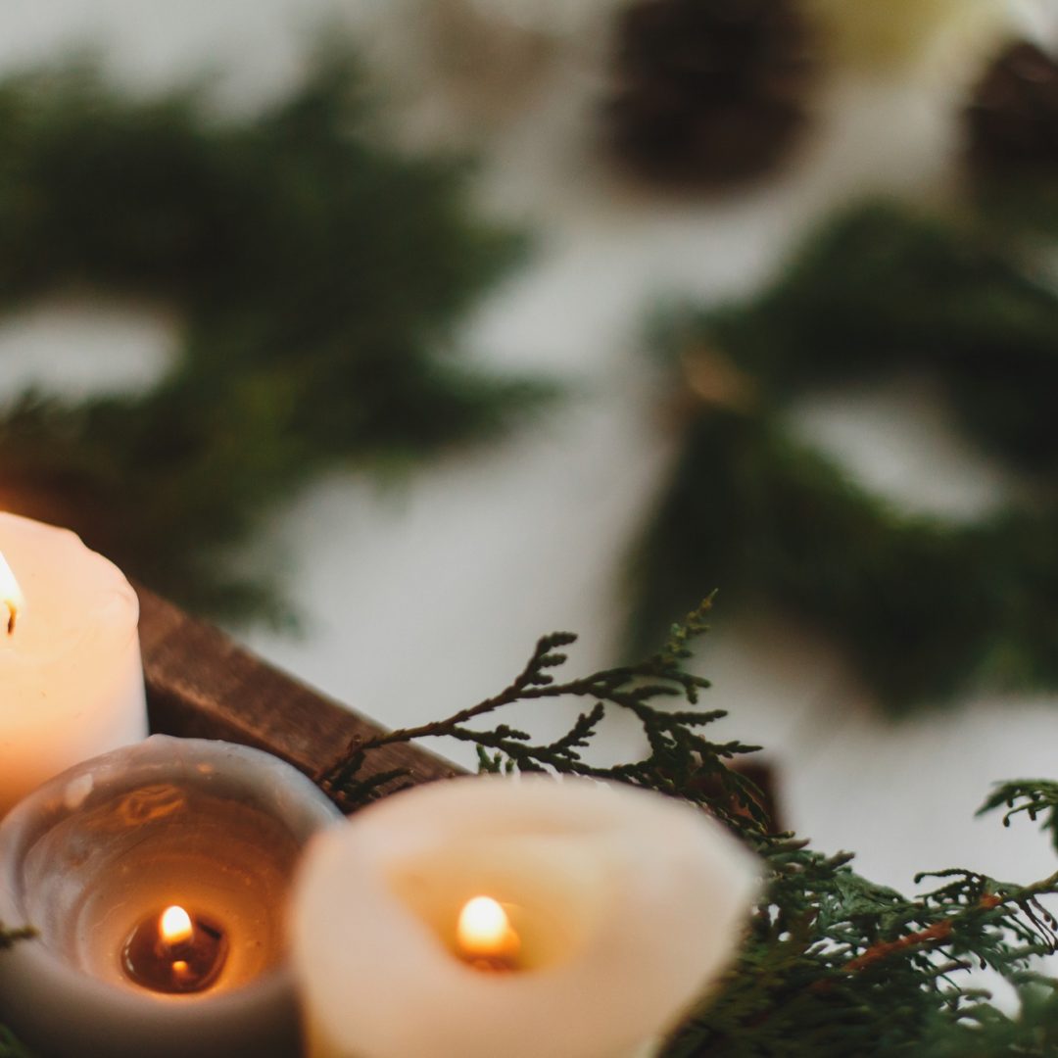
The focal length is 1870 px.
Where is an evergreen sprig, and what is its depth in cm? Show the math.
Pixel: (565, 755)
Opposite edges: (317, 778), (752, 745)
Size in the image = sqrt((752 - 317)^2 + (778 - 745)^2) = 436 px
Physical size: about 8.5 cm
Depth = focal length * physical size / size in the image = 1870 * 8.5 / 436 = 36.5 cm
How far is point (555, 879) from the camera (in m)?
0.273
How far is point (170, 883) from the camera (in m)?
0.359
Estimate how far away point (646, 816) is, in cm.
26.2
